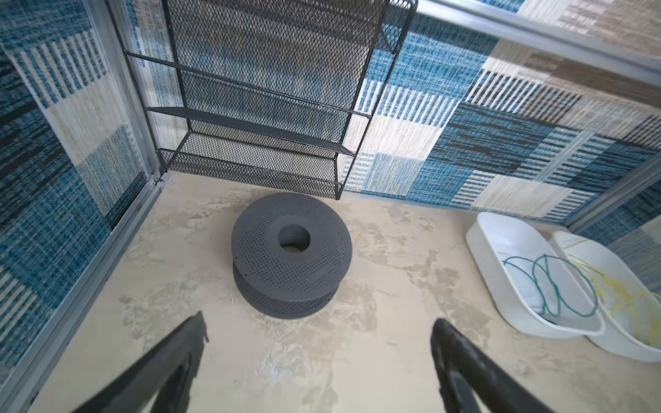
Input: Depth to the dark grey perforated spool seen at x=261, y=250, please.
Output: 359 millimeters
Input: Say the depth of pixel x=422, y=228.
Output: 567 millimeters
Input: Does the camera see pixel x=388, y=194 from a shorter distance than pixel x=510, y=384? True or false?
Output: false
